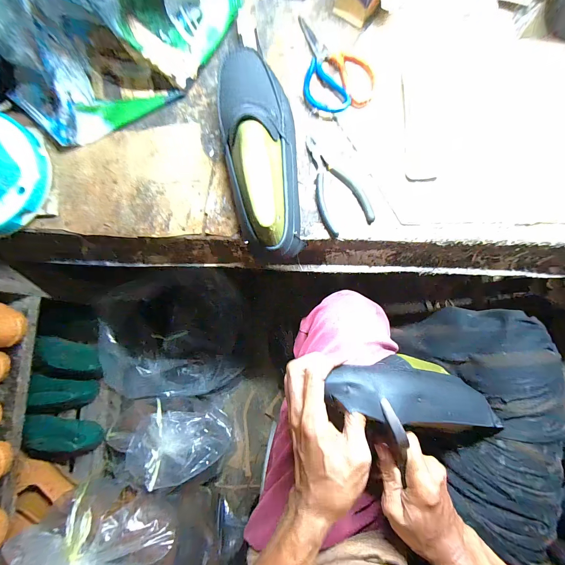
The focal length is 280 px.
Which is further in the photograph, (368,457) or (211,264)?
(211,264)

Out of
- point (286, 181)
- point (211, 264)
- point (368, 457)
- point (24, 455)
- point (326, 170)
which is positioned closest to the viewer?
point (368, 457)

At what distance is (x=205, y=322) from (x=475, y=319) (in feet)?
2.202

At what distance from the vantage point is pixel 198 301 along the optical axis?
817 millimetres

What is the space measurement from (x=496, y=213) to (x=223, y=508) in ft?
3.028

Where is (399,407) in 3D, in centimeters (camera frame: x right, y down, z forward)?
(12.5, 13.3, 28.5)

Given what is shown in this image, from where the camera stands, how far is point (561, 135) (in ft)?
1.265

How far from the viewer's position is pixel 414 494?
279 mm

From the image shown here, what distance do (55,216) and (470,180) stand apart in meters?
0.604

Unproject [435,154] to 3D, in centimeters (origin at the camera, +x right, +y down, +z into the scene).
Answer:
(21.8, -18.1, 39.9)

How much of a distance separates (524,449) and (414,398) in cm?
18.1

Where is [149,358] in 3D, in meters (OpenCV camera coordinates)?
(-0.413, 0.237, 0.852)

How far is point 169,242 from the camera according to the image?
42.6 centimetres

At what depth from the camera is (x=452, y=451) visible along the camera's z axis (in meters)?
0.379

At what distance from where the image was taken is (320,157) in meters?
0.406

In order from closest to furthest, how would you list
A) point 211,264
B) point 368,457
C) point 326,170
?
point 368,457 < point 326,170 < point 211,264

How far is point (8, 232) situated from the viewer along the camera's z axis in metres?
0.400

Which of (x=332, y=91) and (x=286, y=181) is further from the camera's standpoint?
(x=332, y=91)

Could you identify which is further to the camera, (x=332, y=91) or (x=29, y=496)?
(x=29, y=496)

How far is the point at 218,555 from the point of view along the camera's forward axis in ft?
2.200

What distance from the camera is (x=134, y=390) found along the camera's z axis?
812mm

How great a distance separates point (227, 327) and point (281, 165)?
0.570 meters

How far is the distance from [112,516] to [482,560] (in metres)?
0.638
